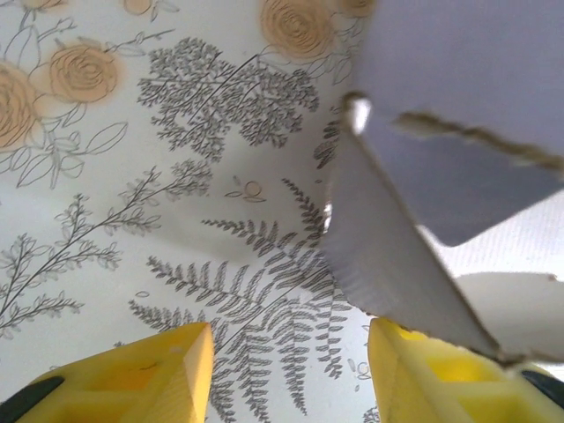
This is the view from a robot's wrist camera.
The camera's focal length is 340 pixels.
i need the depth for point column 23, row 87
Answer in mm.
144 mm
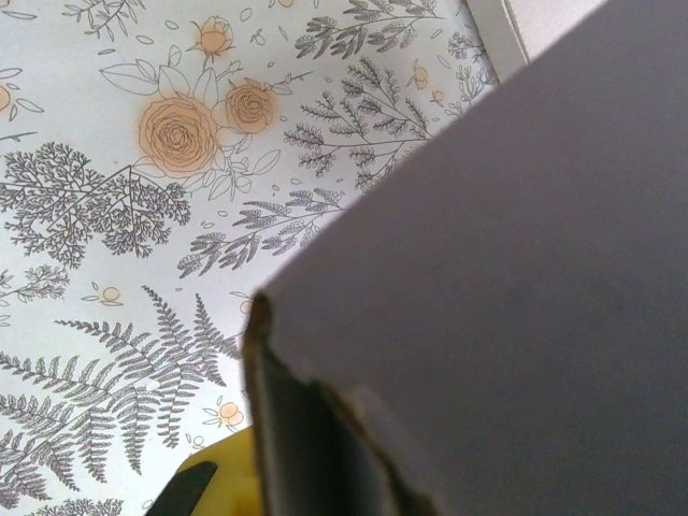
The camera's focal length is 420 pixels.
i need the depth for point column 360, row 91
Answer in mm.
264 mm
